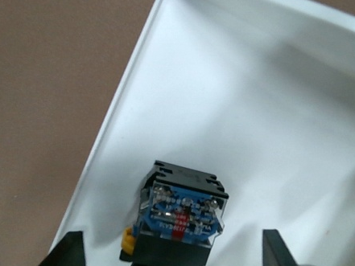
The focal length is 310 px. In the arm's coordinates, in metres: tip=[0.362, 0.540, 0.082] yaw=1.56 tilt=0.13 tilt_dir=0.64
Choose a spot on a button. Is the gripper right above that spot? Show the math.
Button: at (176, 219)
Where the gripper would land: (173, 236)
Gap right in the image ~ 0.001 m
Gap up in the image ~ 0.026 m
Image right, in the arm's axes = (cos(yaw), sin(yaw)) = (cos(1.56), sin(1.56)) = (0.011, 1.000)
Image up, in the arm's axes = (-sin(yaw), cos(yaw)) = (-1.000, 0.011)
Move = gap right * image right + gap up * image up = 0.001 * (0.011, 1.000) + 0.026 * (-1.000, 0.011) = (-0.026, 0.001) m
Target = tip + move = (0.362, 0.540) + (-0.026, 0.001) = (0.336, 0.541) m
Distance to move = sqrt((-0.026)**2 + 0.001**2) = 0.026 m
Lined up (within 0.02 m)? 0.026 >= 0.02, so no
